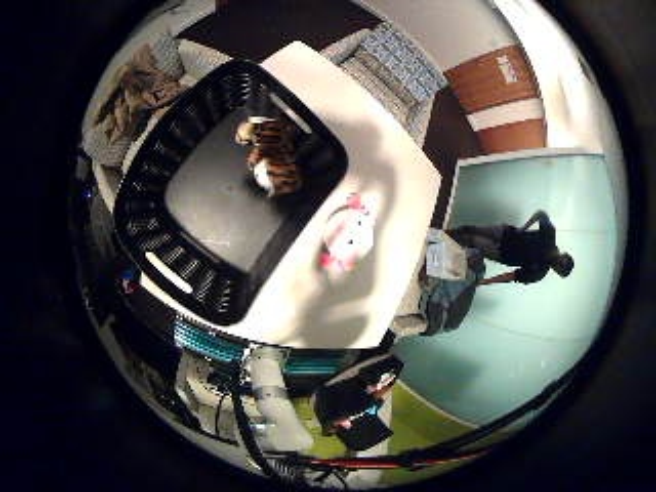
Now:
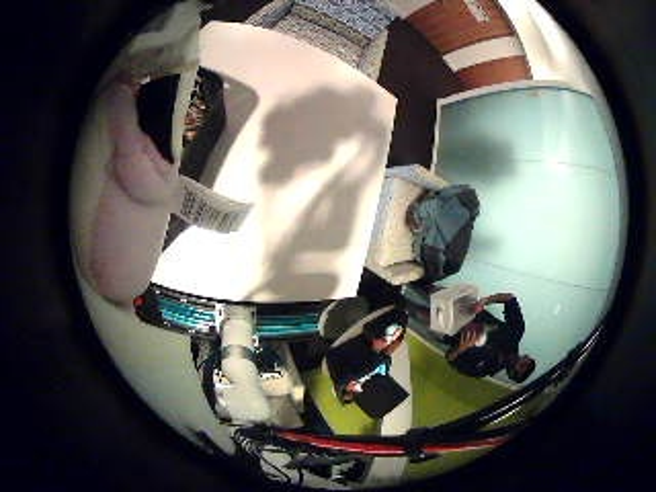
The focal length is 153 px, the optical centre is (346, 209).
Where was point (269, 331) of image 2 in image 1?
[292, 370]
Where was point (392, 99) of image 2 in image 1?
[438, 173]
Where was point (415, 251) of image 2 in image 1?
[421, 306]
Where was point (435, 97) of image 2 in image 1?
[456, 158]
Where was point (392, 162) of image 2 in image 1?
hidden
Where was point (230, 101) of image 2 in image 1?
hidden
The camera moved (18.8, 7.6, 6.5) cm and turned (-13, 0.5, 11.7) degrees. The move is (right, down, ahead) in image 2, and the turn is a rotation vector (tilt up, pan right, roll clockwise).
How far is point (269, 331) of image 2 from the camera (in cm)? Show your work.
Match in image 1: (292, 370)
Lens distortion: too large to triangulate
Depth by eye: about 41.2 cm
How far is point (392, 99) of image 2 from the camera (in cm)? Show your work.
Match in image 1: (438, 173)
Lens distortion: too large to triangulate
Depth by eye: about 53.1 cm
